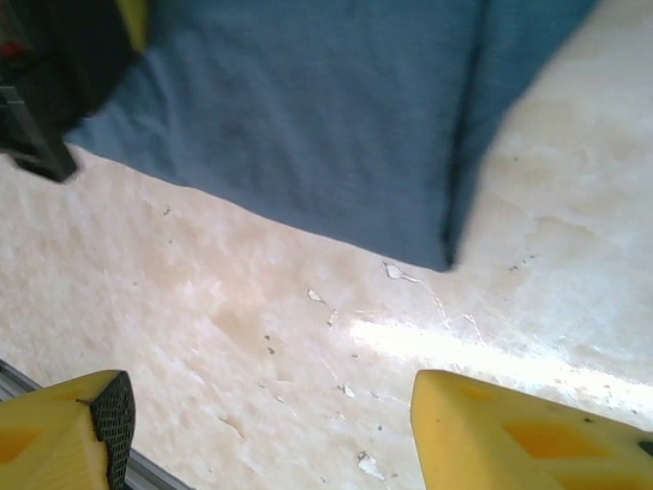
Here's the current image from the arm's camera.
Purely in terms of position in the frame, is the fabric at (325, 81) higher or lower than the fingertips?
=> Higher
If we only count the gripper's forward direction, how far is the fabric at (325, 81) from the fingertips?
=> Approx. 13.0 cm
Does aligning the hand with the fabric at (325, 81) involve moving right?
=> Yes
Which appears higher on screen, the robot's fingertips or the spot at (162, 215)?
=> The spot at (162, 215)
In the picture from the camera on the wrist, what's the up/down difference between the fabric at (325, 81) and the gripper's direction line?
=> 3.8 cm up
